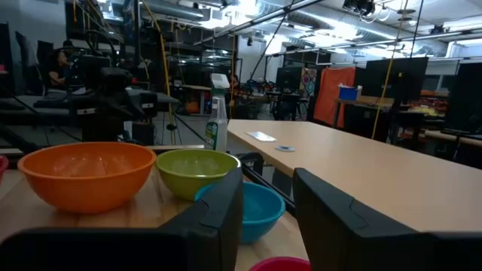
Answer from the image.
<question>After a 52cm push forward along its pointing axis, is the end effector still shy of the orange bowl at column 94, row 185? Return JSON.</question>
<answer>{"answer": false}</answer>
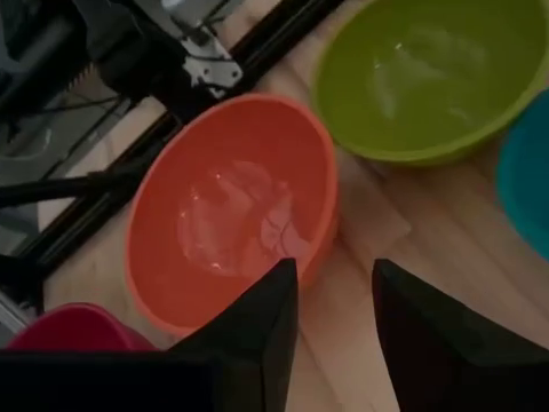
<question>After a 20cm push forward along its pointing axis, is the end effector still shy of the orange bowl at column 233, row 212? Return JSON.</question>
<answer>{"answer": true}</answer>
